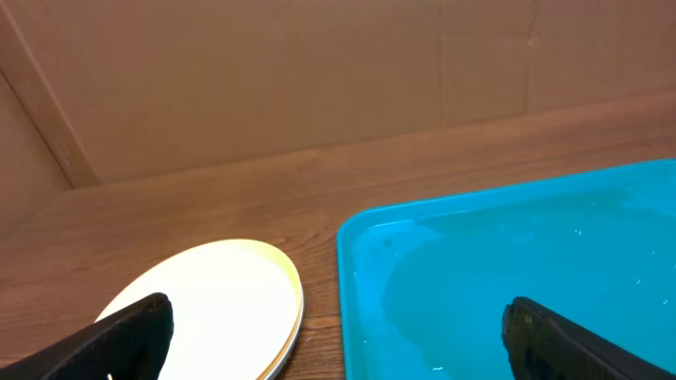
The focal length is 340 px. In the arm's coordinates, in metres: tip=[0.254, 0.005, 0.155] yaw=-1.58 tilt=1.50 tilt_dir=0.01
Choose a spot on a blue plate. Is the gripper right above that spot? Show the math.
Blue plate: at (562, 241)
Going straight down, the gripper lands: below the picture
Gap right in the picture: about 0.187 m
Gap up in the picture: about 0.189 m
Picture right, in the arm's axes = (cos(yaw), sin(yaw)) = (cos(-1.58), sin(-1.58)) = (-0.009, -1.000)
Picture up, in the arm's axes = (-sin(yaw), cos(yaw)) = (1.000, -0.009)
Move = gap right * picture right + gap up * picture up = 0.187 * (-0.009, -1.000) + 0.189 * (1.000, -0.009) = (0.187, -0.189) m
Target = tip + move = (0.254, 0.005) + (0.187, -0.189) = (0.441, -0.184) m
Distance to move = sqrt(0.187^2 + (-0.189)^2) = 0.266 m
Lined up (within 0.02 m)? 0.266 >= 0.02, so no
